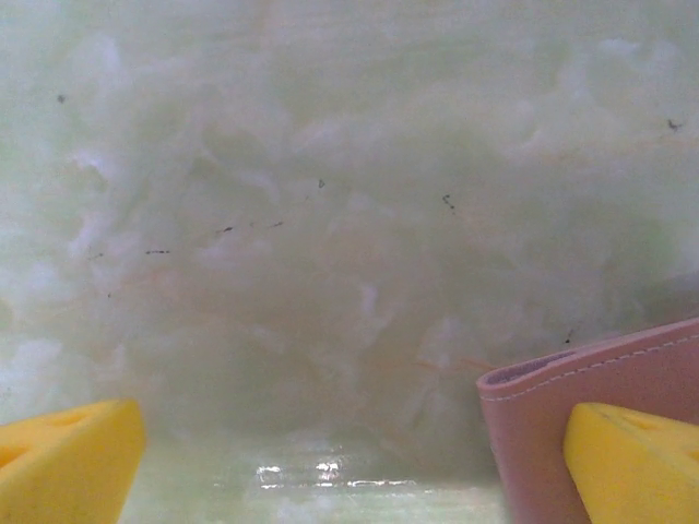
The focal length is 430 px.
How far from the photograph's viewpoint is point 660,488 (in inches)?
2.62

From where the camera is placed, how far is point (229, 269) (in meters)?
0.10

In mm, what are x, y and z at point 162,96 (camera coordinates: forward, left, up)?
(96, 42, 37)

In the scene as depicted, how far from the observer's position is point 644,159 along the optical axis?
0.10 m

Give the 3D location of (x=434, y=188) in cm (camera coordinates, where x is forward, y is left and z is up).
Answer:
(9.7, -1.9, 1.7)

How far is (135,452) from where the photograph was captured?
0.09 meters

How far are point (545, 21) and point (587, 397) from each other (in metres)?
0.08

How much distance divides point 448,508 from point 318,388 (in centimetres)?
4.3

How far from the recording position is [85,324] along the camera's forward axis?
0.329 feet

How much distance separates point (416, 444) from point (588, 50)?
0.323 ft

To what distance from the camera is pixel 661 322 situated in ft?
0.33

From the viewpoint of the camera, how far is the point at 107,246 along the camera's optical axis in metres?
0.10

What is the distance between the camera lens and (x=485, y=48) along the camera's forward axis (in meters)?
0.10

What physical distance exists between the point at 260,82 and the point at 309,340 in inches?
2.35
